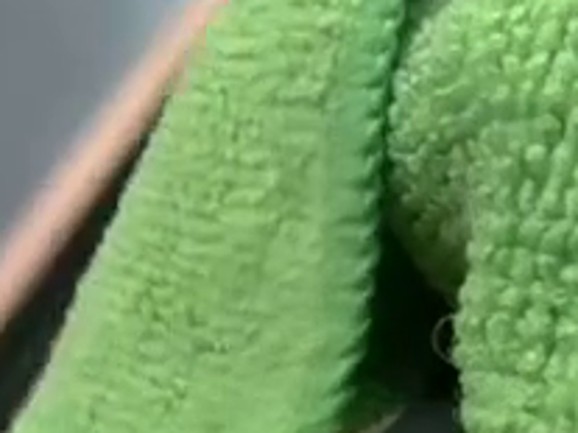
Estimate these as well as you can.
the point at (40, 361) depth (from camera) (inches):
12.8
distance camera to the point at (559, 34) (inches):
2.7
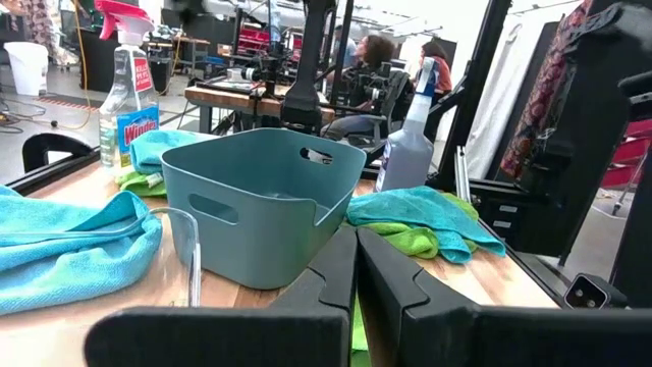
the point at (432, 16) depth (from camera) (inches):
187.0
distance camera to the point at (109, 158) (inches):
21.8
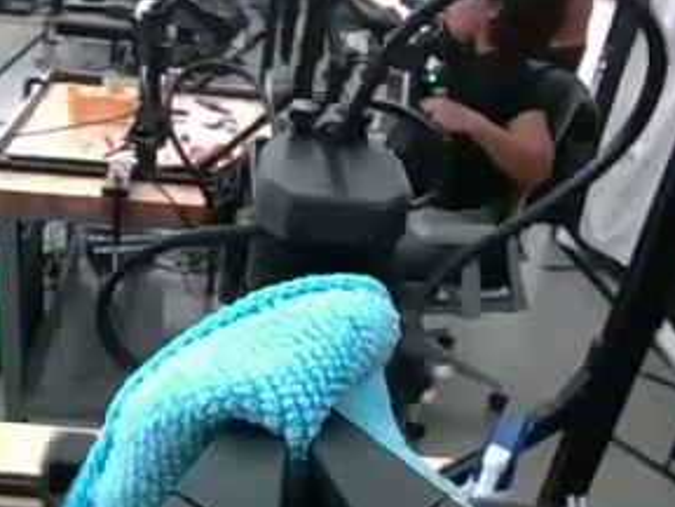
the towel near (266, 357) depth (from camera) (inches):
3.9
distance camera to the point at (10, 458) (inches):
33.3
